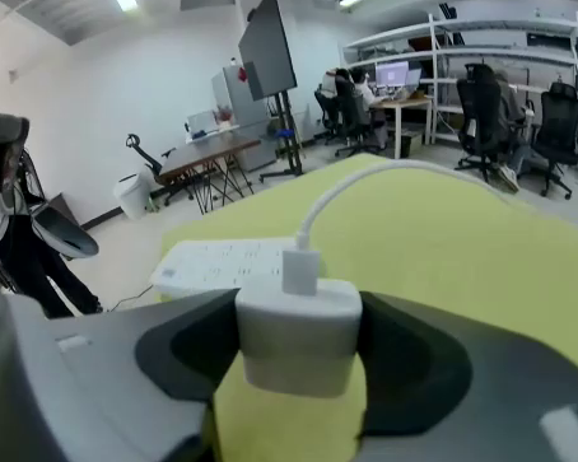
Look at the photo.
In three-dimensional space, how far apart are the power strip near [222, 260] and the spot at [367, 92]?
~245 centimeters
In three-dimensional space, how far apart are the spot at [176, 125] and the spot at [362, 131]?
~263 centimeters
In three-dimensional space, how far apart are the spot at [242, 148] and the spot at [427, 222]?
~100 centimeters
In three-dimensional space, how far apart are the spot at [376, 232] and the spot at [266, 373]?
~24 centimeters
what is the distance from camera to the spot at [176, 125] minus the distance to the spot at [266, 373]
By about 225 centimeters.
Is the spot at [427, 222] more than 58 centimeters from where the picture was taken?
no
